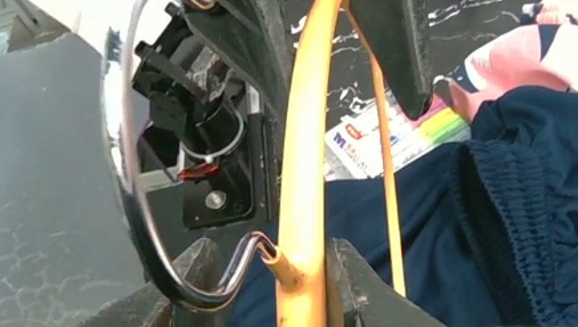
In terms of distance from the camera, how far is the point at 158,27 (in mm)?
472

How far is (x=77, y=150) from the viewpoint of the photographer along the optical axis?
0.65 m

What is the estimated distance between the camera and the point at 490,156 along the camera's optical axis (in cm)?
35.5

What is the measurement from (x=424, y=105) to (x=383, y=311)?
0.12 m

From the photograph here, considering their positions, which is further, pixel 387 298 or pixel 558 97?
pixel 558 97

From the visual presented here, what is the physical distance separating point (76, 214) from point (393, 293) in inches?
21.50

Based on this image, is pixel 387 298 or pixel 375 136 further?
pixel 375 136

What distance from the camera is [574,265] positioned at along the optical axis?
333 mm

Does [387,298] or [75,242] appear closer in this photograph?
[387,298]

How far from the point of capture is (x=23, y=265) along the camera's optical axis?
1.872 feet

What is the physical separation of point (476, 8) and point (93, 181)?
0.44 m

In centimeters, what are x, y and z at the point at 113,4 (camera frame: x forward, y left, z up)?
(46.5, 14.0, 12.6)

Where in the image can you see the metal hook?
(129, 124)

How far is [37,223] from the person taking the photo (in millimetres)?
597

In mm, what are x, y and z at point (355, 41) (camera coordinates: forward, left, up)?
(628, -72, 131)

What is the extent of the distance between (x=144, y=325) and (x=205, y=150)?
0.47 meters

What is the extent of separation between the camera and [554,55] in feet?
1.53

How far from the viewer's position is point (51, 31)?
0.80 metres
